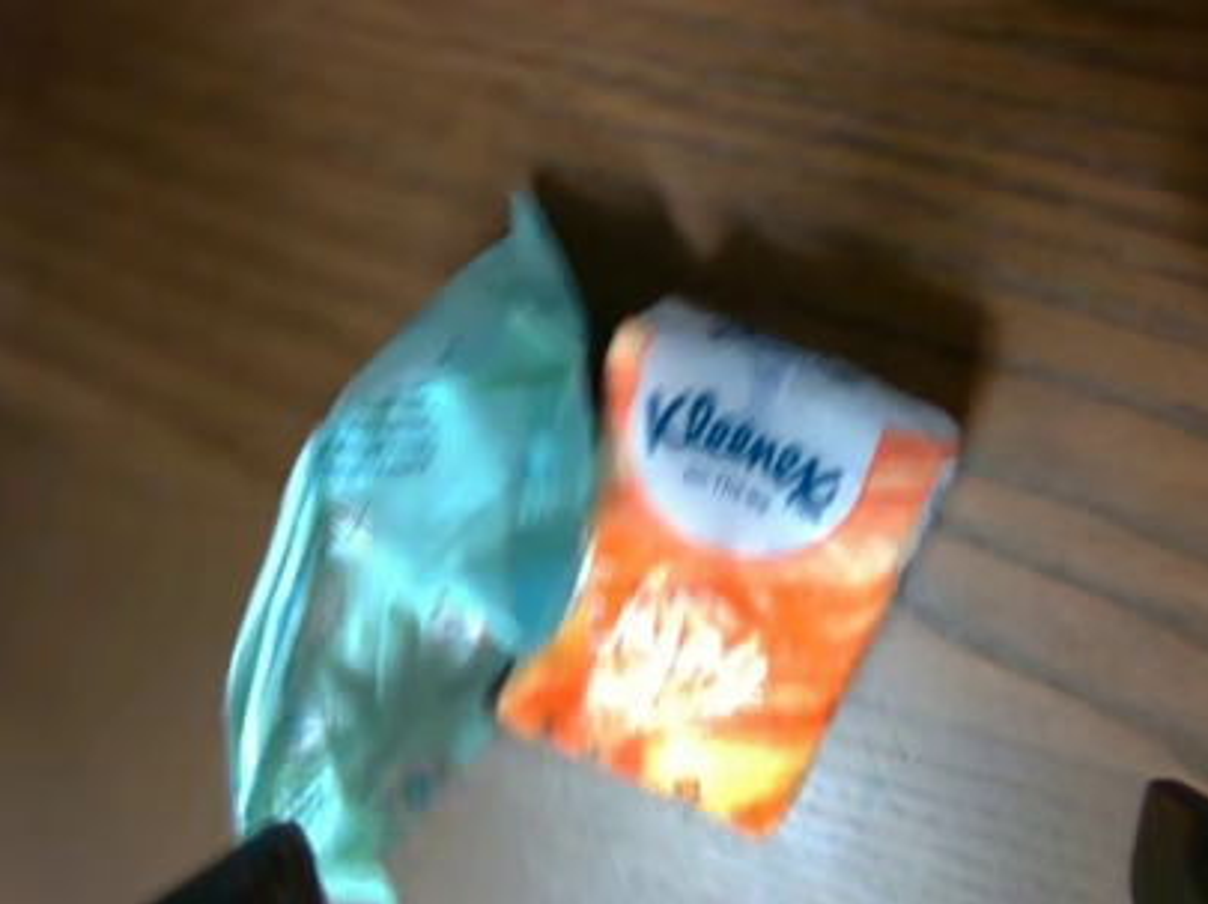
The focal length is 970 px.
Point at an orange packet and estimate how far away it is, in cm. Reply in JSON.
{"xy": [782, 463], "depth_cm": 13.6}
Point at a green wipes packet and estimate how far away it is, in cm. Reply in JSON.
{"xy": [425, 547], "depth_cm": 13.3}
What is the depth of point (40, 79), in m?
0.191
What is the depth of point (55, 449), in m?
0.215
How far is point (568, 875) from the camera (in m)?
0.206
